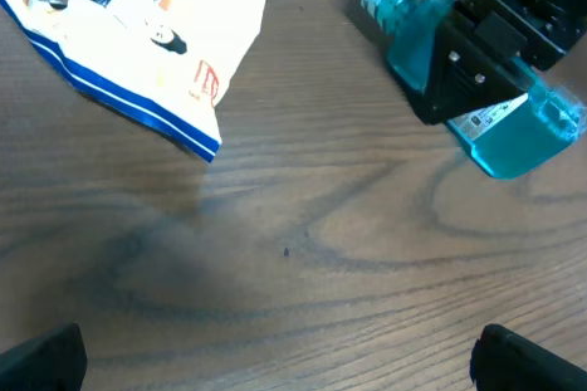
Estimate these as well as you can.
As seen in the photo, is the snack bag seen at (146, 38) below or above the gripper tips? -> Above.
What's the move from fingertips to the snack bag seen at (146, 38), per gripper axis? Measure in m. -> Left by 0.060 metres, up by 0.058 metres, forward by 0.131 metres.
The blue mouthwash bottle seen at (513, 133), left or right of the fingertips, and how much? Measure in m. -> Right by 0.160 metres.
